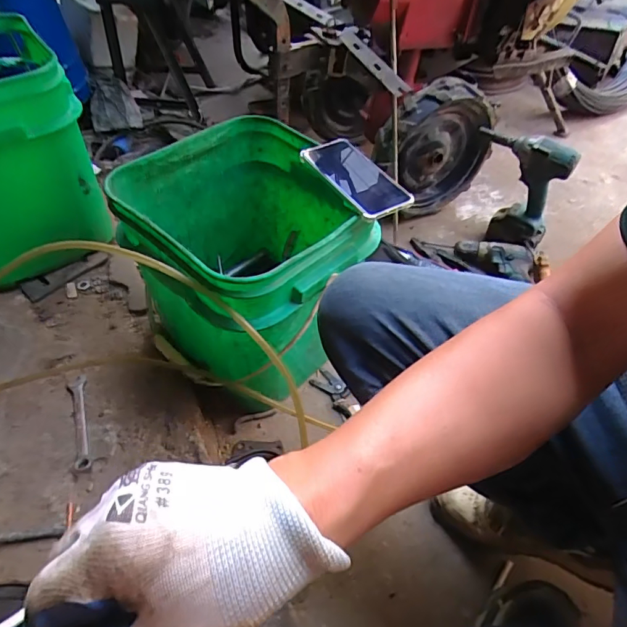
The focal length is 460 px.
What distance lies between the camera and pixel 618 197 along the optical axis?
44.58 inches

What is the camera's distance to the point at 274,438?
75.7 cm

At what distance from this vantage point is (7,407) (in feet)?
2.308

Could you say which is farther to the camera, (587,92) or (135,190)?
(587,92)

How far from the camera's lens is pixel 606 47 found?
145.9cm

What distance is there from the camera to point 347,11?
986 mm

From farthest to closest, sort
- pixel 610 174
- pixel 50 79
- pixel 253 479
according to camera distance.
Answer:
1. pixel 610 174
2. pixel 50 79
3. pixel 253 479

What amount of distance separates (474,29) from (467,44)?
0.029 meters

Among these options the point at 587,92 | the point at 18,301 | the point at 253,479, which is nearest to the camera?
the point at 253,479

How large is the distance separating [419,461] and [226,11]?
2272 mm

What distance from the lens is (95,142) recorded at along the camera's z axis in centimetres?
126.1

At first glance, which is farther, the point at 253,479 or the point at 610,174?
the point at 610,174

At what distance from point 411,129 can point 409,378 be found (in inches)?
29.93

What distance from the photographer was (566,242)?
106.8 cm

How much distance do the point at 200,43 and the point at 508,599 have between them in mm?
1937

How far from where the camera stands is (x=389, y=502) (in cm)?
23.3

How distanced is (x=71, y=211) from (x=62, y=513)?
1.661ft

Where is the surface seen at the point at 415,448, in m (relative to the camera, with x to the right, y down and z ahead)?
(0.054, 0.071, 0.245)

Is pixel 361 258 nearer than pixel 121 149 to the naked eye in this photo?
Yes

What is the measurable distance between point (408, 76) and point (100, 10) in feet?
2.983

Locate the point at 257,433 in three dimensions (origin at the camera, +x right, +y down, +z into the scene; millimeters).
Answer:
(-92, 197, 763)

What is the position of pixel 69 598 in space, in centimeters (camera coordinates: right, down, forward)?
(-9.1, 10.6, 17.3)

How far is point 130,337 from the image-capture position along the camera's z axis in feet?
2.639
